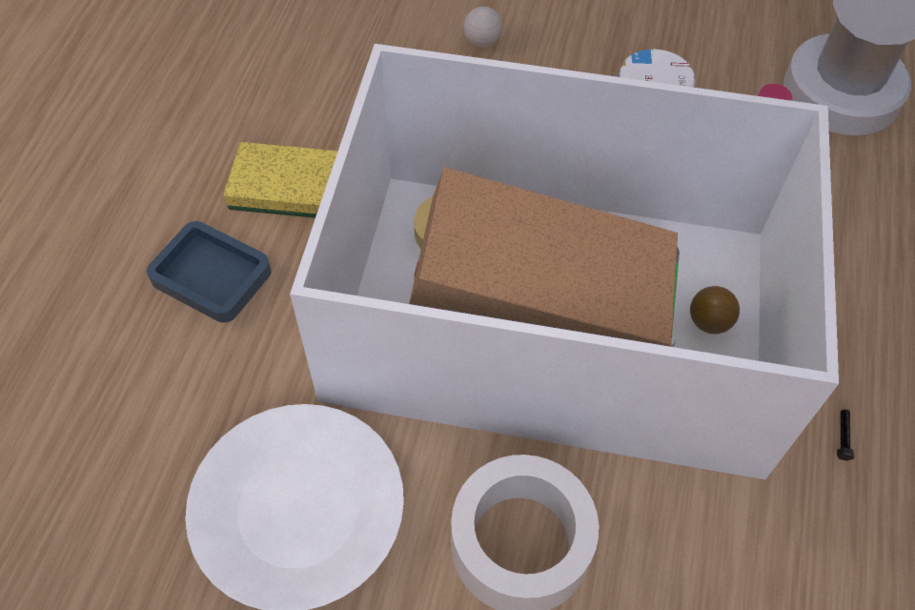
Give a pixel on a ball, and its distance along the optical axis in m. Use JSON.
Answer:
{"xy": [715, 310], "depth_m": 0.805}

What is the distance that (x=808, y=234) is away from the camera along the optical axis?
727mm

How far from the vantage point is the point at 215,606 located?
707mm

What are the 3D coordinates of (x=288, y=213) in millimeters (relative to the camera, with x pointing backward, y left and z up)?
(-904, 164, 89)

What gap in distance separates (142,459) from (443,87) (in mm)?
406

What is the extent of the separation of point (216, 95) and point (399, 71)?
0.281m

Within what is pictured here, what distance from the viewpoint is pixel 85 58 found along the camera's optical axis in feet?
3.353

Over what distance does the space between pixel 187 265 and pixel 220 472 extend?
219 mm

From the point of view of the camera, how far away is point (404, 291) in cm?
85.9

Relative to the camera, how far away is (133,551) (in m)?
0.729

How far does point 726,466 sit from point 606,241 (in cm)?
21.3

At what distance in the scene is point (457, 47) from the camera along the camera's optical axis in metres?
1.038

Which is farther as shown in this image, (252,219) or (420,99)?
(252,219)

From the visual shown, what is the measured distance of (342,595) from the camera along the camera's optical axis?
69.3cm

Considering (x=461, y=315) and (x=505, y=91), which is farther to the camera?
(x=505, y=91)

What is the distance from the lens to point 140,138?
960mm

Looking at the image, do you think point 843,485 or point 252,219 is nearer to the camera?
point 843,485

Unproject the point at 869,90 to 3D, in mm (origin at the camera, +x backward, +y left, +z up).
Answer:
(-949, -420, 219)
